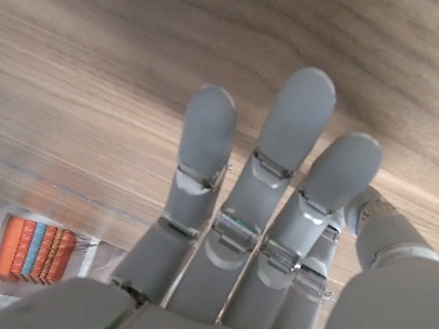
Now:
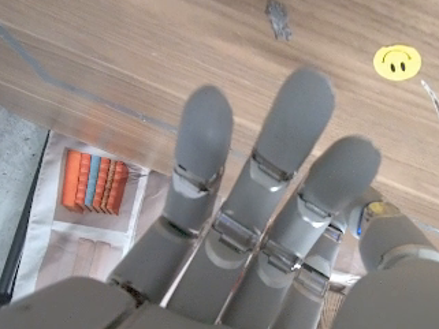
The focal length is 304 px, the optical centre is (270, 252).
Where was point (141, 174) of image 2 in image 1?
[90, 243]
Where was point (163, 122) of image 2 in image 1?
[111, 204]
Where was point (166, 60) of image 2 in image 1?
[111, 161]
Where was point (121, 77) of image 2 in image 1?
[66, 166]
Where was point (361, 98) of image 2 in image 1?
hidden
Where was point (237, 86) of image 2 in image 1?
hidden
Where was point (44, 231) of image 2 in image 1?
out of view
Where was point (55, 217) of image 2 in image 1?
out of view
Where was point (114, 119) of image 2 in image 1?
[60, 196]
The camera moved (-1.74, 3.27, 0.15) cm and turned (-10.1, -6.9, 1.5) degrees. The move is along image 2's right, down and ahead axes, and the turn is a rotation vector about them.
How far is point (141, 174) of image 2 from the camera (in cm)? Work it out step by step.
In image 1: (90, 243)
Lens distortion: small, but non-square pixels can throw off triangulation
Depth by eye ≈ 62.5 cm
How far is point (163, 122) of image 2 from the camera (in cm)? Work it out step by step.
In image 1: (111, 204)
Lens distortion: small, but non-square pixels can throw off triangulation
Depth by eye ≈ 35.9 cm
